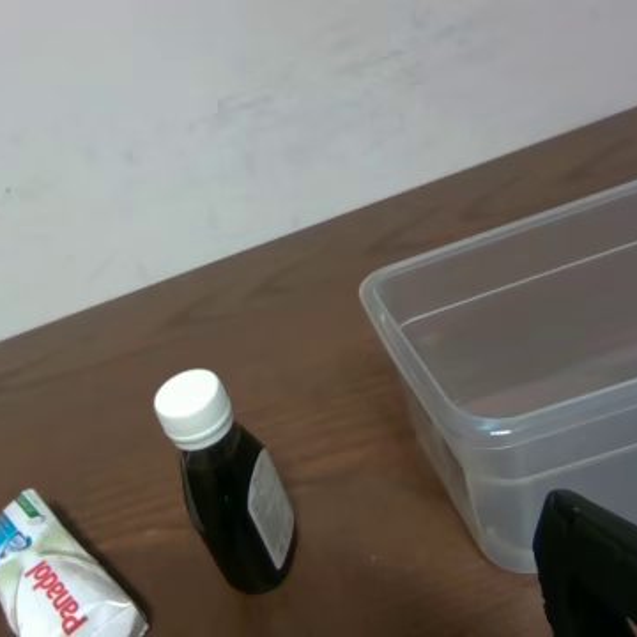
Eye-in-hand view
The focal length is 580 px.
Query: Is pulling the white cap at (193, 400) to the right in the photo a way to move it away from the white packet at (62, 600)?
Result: Yes.
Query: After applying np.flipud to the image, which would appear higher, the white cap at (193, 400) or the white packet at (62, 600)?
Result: The white packet.
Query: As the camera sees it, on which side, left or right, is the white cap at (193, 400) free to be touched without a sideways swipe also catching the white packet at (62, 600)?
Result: Right.
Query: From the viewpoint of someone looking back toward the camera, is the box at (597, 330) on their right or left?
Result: Left.
